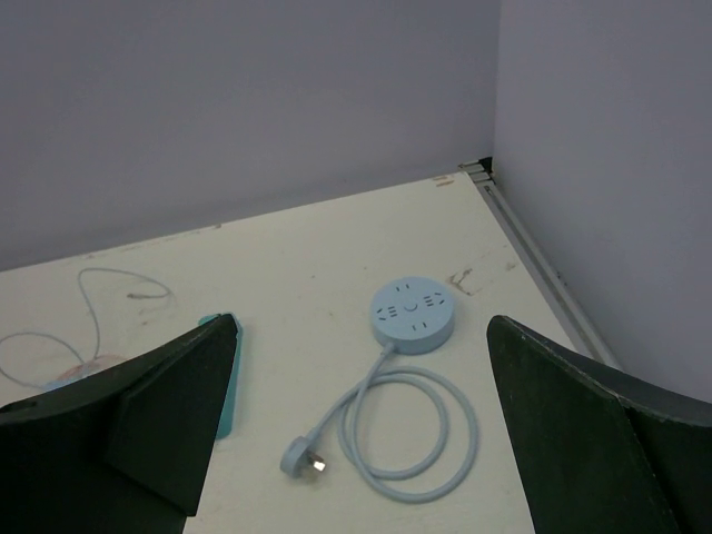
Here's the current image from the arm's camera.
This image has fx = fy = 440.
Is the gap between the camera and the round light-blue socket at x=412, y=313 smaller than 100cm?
Yes.

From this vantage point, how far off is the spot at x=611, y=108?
43.2cm.

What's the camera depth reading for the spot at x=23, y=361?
59.9cm.

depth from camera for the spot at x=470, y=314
53.7cm.

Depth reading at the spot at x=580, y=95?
48.0cm.

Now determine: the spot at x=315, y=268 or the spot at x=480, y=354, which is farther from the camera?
The spot at x=315, y=268.

